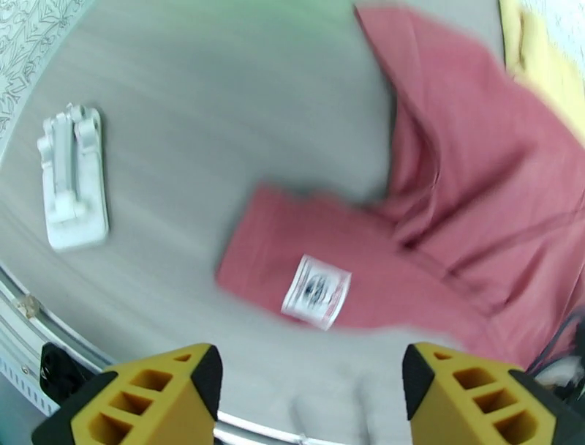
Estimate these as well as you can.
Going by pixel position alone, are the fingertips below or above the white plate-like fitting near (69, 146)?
Below

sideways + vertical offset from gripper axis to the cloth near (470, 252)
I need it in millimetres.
167 millimetres right; 73 millimetres down

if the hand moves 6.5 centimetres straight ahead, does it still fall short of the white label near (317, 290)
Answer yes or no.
Yes

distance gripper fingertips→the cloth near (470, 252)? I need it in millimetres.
247 millimetres

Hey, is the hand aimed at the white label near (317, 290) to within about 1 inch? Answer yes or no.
No

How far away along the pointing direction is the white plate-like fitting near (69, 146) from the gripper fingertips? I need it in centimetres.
13.3 centimetres

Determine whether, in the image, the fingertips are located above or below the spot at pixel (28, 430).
Above

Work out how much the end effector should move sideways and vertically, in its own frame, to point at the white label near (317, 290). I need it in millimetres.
10 millimetres right; 78 millimetres down

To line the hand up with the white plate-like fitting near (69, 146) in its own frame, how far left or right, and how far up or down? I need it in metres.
0.190 metres left; 0.049 metres up

